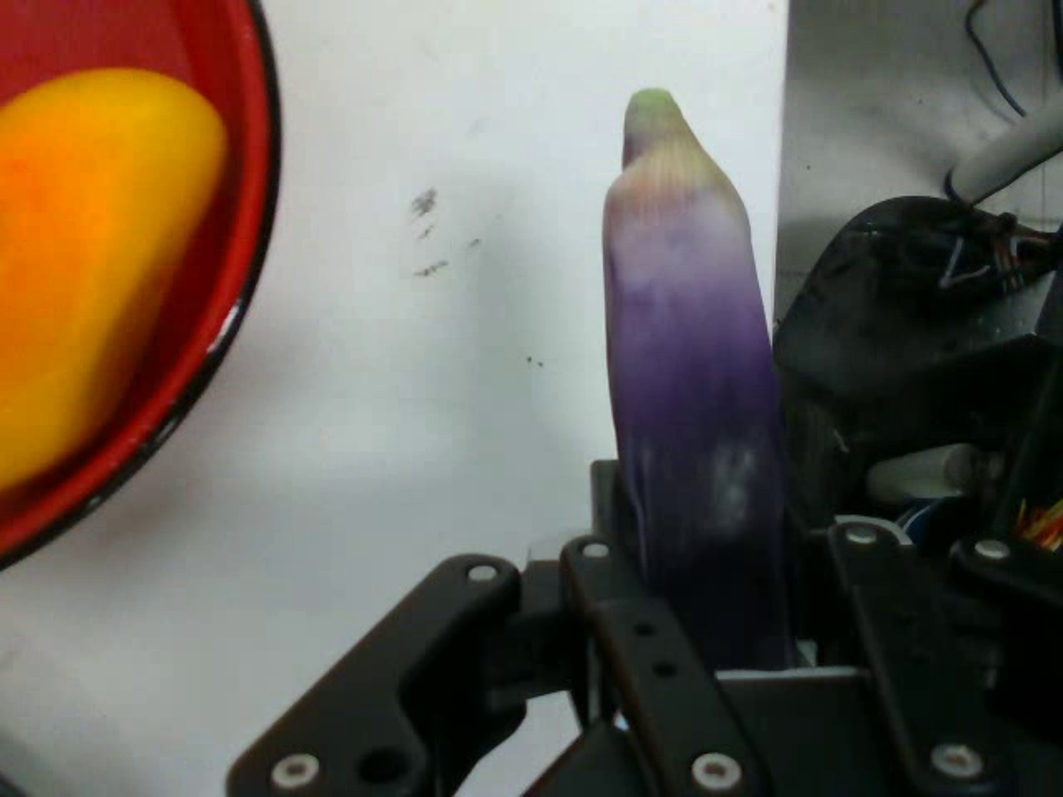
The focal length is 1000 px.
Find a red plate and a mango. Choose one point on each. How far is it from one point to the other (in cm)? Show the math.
Red plate: at (211, 45), depth: about 28.0 cm
Mango: at (112, 153), depth: about 24.3 cm
Gap across the image: about 4.1 cm
Depth gap = 28.0 - 24.3 = 3.7 cm
Distance = sqrt(gap across the image^2 + depth gap^2) = sqrt(4.1^2 + 3.7^2) = 5.5 cm
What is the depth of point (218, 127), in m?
0.268
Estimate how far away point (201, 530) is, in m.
0.274
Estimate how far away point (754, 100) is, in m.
0.301
